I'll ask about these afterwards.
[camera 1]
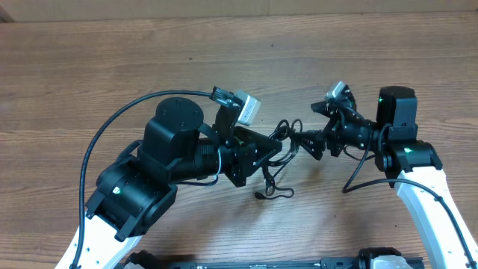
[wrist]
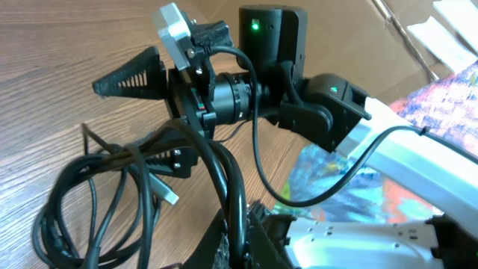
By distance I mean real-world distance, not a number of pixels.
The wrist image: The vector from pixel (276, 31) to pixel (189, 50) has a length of 4 in.
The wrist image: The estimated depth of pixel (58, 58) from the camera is 18 in.
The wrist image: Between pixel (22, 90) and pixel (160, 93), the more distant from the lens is pixel (22, 90).
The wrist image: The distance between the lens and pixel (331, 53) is 29 in.
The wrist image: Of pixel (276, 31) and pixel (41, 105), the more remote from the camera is pixel (41, 105).
